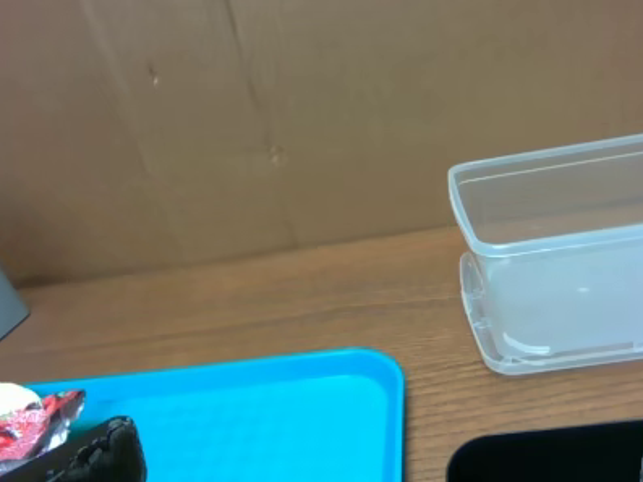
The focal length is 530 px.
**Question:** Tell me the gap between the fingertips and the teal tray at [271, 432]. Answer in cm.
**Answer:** 30.0cm

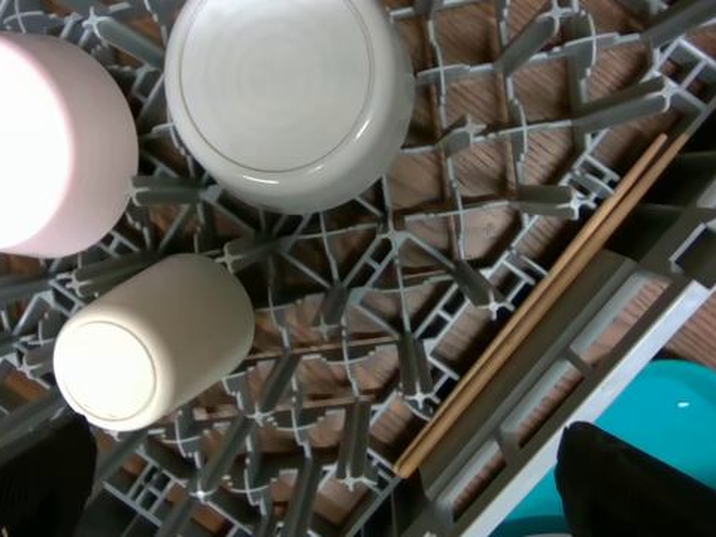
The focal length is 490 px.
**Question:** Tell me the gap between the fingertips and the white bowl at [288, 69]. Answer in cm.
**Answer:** 15.6cm

